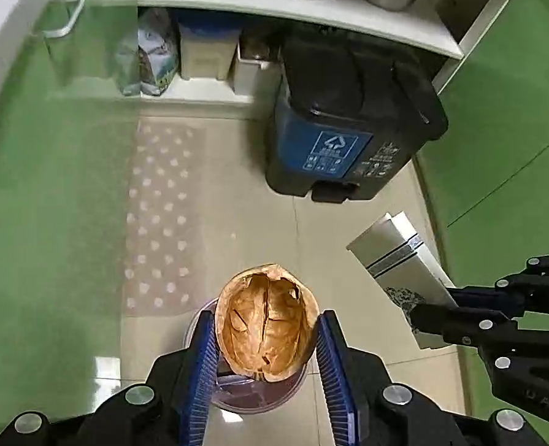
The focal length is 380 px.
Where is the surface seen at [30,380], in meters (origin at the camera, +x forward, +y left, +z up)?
(0.251, 0.206, -0.132)

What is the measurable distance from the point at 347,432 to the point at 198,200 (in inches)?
38.31

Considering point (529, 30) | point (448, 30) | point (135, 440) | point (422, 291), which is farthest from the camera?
point (448, 30)

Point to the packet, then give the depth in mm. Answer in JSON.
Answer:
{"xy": [399, 261], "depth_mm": 195}

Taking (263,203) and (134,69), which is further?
(263,203)

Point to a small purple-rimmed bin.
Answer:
(257, 390)

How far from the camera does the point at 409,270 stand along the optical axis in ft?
0.64

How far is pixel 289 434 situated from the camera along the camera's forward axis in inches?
31.10

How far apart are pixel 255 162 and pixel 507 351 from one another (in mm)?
1014

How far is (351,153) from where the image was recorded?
2.940ft

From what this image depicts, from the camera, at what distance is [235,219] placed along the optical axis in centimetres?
101.2

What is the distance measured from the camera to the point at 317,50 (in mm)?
845

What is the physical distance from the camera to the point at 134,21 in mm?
705

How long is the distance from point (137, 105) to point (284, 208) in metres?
0.51

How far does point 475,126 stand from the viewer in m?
0.94

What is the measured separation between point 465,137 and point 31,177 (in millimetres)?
1063

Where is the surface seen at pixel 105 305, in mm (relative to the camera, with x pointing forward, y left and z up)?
(615, 301, -147)

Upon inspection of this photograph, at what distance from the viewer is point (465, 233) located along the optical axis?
3.270ft

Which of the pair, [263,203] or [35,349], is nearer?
[35,349]
